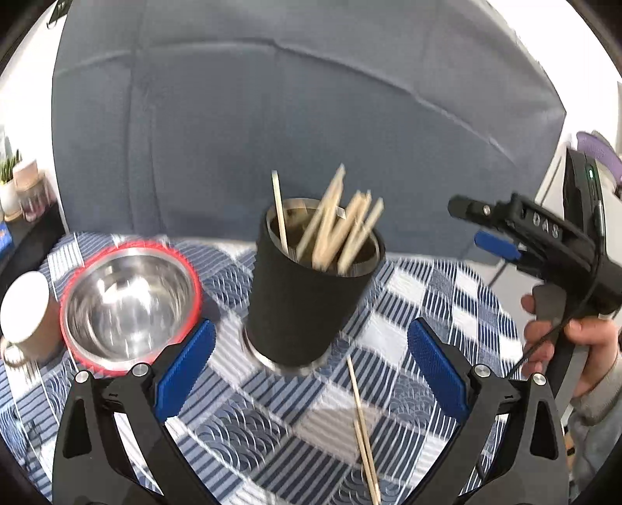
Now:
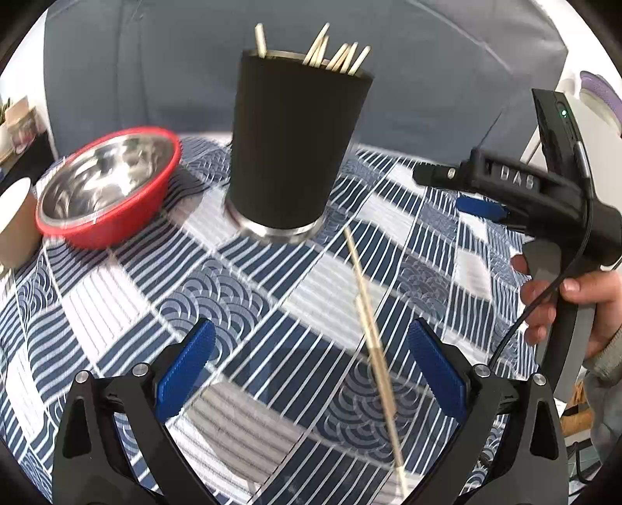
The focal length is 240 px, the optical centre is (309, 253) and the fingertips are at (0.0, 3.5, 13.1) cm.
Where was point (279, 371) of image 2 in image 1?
[295, 478]
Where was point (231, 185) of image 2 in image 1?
[247, 320]
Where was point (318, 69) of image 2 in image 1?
[326, 273]
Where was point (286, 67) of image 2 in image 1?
[305, 270]
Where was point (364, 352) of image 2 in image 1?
[358, 461]
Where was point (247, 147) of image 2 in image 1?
[266, 306]
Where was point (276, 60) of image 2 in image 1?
[295, 263]
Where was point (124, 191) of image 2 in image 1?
[145, 307]
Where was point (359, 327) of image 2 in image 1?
[355, 443]
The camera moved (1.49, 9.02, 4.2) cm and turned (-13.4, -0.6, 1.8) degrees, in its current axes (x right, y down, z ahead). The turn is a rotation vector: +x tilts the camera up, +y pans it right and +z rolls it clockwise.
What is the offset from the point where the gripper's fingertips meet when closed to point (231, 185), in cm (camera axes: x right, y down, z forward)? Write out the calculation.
Match in image 1: (247, 320)
Lens distortion: too large to triangulate
Estimated depth ≈ 21.5 cm
Right of the camera ≈ -7.5 cm
Down from the camera ≈ -6.6 cm
From the fingertips = (right, down, depth) - fingertips = (-7.5, -6.6, 21.5) - (0.0, 3.5, 13.1) = (-7.5, -10.1, 8.4) cm
Between the fingers? no
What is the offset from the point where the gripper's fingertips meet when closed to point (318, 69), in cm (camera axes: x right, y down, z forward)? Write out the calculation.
Match in image 1: (326, 273)
Lens distortion: too large to triangulate
Estimated depth ≈ 11.7 cm
Right of the camera ≈ 0.6 cm
Down from the camera ≈ -11.5 cm
From the fingertips = (right, down, depth) - fingertips = (0.6, -11.5, 11.7) - (0.0, 3.5, 13.1) = (0.6, -15.0, -1.4) cm
Between the fingers? no
